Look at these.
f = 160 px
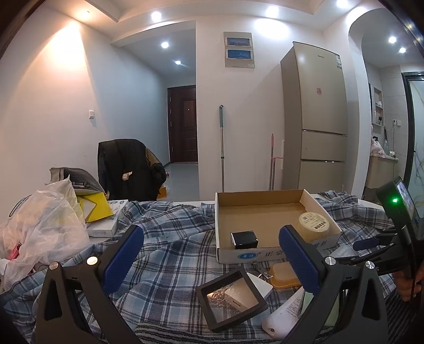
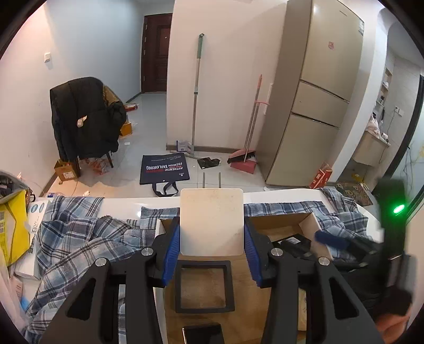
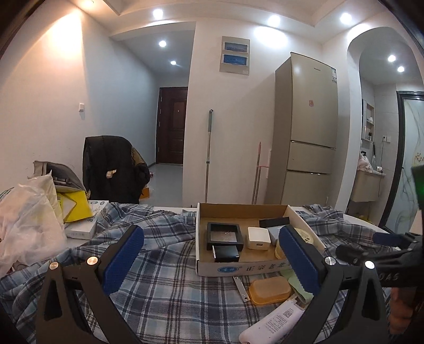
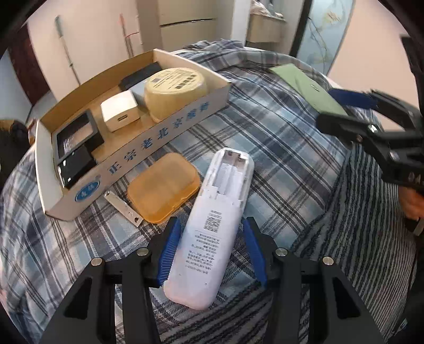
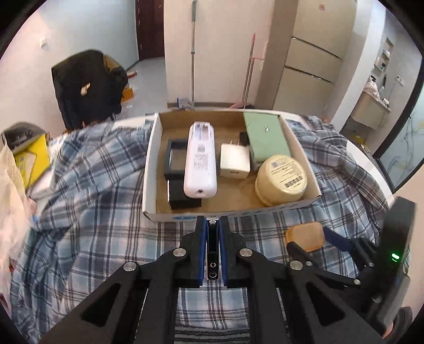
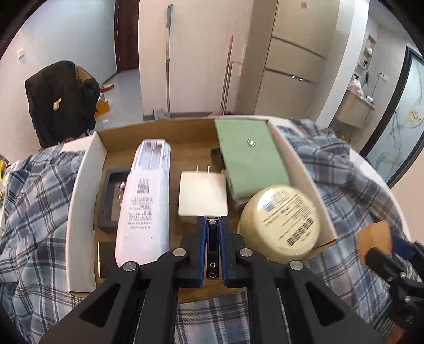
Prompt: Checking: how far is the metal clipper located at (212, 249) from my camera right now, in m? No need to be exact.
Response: 0.10 m

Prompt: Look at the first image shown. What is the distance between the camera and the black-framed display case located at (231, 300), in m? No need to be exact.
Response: 0.16 m

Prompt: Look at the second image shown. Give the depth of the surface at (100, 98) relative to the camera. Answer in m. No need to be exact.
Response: 0.85 m

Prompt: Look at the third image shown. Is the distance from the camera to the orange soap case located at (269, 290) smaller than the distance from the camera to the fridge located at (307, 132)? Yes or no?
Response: yes

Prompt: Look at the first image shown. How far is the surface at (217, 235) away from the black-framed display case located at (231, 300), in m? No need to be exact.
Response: 0.11 m

